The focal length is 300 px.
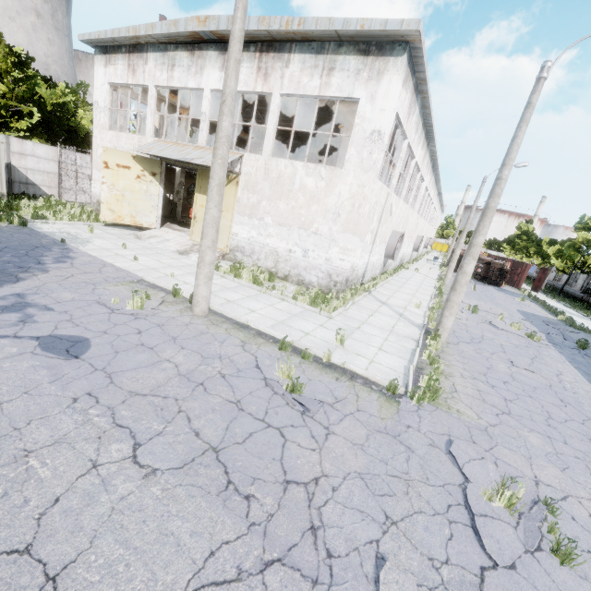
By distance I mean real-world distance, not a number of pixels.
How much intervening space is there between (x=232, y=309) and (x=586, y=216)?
41403mm

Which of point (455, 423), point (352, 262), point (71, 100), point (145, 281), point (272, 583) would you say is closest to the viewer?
point (272, 583)

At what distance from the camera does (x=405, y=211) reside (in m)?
22.3

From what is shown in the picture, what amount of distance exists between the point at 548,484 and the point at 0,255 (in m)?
15.2

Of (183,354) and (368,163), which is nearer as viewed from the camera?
(183,354)

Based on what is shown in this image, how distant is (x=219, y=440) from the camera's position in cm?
443

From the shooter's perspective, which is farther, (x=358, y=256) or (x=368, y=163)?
(x=358, y=256)

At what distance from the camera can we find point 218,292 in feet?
35.1

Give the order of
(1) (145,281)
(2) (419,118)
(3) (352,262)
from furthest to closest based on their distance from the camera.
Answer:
(2) (419,118) > (3) (352,262) > (1) (145,281)

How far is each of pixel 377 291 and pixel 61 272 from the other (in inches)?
557

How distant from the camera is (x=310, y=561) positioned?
10.4ft

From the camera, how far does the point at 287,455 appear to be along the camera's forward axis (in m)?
4.44

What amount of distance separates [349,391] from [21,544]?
5.27 metres

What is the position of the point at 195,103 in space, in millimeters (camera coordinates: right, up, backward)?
(-8318, 15907, -24531)

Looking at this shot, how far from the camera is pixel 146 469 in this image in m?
3.74

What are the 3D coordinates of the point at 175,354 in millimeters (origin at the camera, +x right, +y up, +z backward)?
(-2569, -1260, -6348)

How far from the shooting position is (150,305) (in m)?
8.35

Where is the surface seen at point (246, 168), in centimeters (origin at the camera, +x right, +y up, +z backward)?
(-240, 618, -1438)

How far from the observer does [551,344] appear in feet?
45.8

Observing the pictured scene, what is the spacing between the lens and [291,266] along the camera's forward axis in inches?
556

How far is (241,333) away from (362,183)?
809 centimetres

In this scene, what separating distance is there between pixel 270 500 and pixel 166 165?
2346 centimetres

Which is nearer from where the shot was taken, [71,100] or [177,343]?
[177,343]
